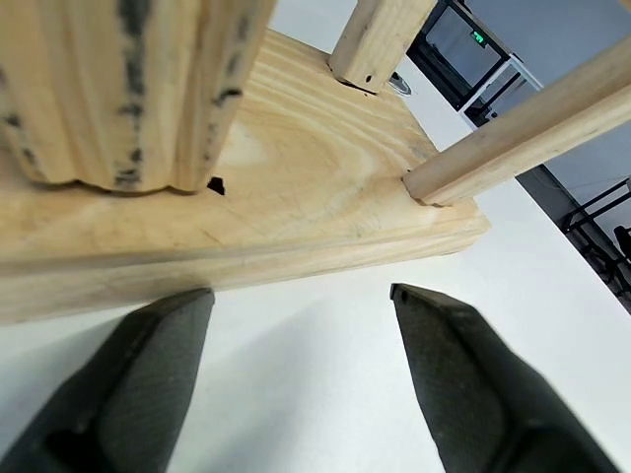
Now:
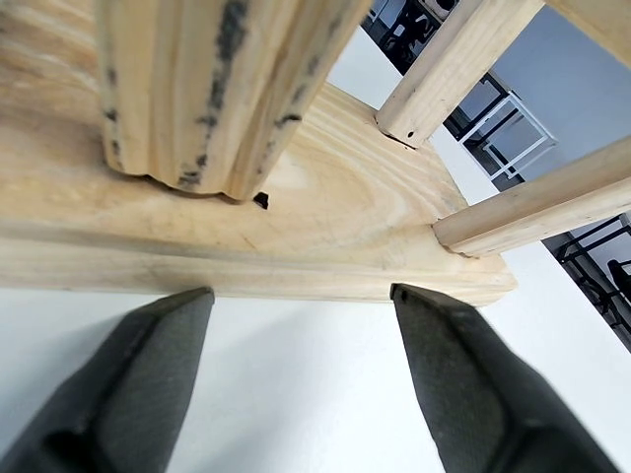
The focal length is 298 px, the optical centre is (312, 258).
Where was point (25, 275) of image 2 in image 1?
out of view
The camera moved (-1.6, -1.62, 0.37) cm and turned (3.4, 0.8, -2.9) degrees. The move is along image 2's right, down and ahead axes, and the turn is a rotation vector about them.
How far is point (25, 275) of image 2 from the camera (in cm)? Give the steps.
In image 1: out of view, so can't triangulate
Estimated depth ≈ 8.0 cm
